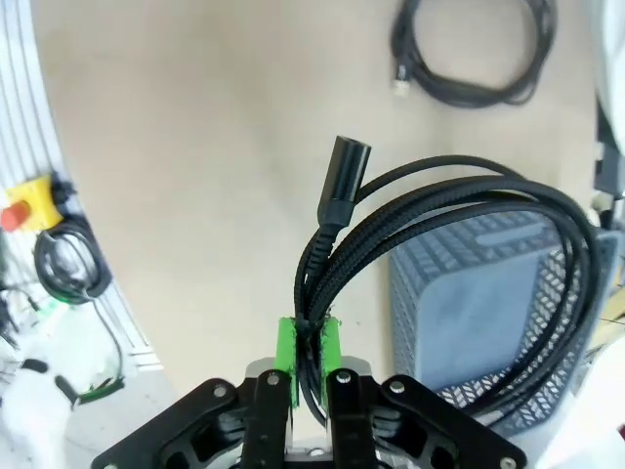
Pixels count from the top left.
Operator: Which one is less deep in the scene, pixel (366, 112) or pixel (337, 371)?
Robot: Pixel (337, 371)
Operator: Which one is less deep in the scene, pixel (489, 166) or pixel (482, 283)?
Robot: Pixel (489, 166)
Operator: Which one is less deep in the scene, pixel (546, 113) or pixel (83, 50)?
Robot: Pixel (83, 50)
